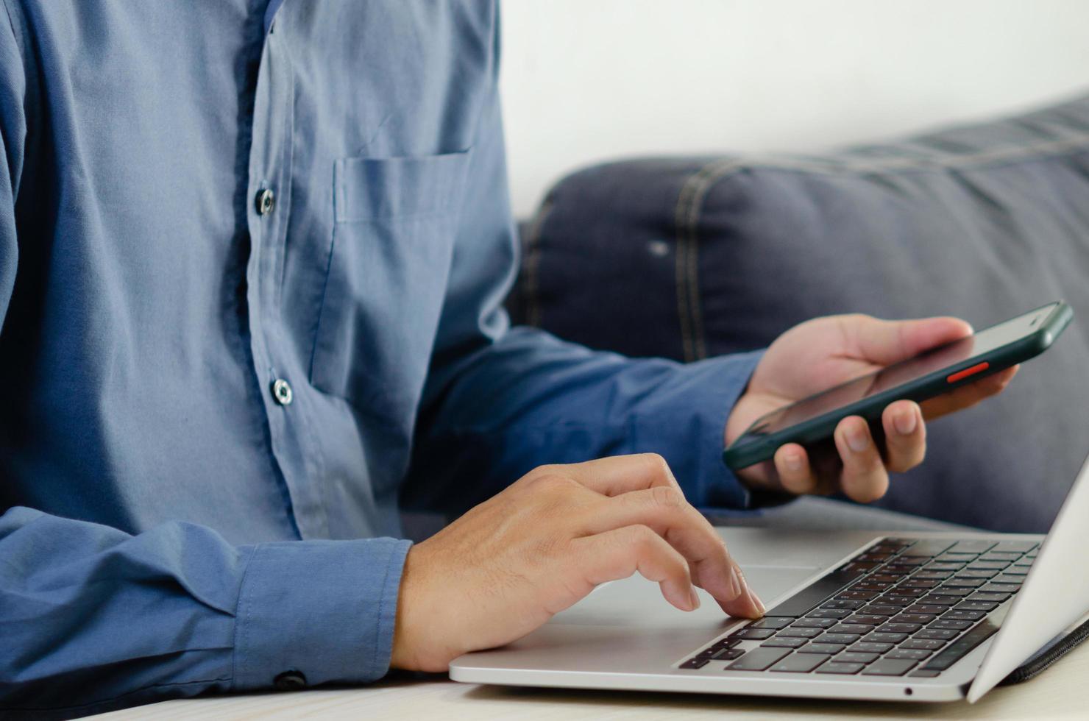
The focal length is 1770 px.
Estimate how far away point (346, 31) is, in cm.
85.3
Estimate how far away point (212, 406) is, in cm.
76.5
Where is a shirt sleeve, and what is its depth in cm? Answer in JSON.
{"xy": [549, 380], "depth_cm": 96.7}
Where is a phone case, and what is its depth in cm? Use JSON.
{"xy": [905, 392], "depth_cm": 77.3}
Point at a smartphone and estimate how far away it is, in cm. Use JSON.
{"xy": [902, 382], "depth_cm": 78.5}
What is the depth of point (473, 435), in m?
0.978
